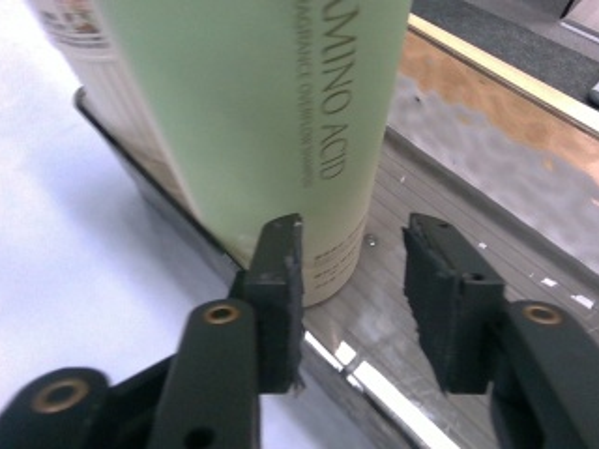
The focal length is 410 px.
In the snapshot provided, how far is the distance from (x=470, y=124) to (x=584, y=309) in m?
0.116

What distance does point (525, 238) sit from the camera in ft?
0.746

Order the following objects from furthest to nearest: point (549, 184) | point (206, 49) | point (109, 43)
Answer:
point (549, 184)
point (109, 43)
point (206, 49)

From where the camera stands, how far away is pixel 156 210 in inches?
9.82

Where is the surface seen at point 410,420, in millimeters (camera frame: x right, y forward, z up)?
(52, 186, -91)

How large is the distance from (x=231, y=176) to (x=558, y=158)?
165 mm

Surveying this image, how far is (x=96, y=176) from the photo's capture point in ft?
0.869

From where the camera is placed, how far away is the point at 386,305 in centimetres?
21.3

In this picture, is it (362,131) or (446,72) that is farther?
(446,72)

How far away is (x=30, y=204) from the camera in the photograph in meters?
0.256

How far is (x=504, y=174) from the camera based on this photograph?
224 mm

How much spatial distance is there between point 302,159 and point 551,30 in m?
1.561

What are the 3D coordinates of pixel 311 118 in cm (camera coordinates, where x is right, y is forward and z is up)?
(0.3, 9.7, 2.5)

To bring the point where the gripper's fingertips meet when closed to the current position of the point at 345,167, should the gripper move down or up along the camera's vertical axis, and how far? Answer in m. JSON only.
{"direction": "up", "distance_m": 0.023}

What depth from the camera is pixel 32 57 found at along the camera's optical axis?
326 millimetres

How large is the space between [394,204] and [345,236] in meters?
0.097

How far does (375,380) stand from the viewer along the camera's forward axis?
0.195 meters

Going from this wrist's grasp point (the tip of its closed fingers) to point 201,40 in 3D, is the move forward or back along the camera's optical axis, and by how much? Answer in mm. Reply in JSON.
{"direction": "back", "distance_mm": 33}

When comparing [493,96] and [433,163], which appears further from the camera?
[433,163]

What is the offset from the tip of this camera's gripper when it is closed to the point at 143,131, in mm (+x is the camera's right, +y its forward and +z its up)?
(-80, 63, 46)

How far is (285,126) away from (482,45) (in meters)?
1.422

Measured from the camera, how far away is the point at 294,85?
87 millimetres

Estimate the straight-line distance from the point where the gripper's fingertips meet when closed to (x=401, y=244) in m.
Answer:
0.125

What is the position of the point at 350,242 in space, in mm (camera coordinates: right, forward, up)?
(22, 169, -7)

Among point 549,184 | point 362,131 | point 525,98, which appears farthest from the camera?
point 549,184

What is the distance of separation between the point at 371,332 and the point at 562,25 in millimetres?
1543

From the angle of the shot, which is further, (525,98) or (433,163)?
(433,163)
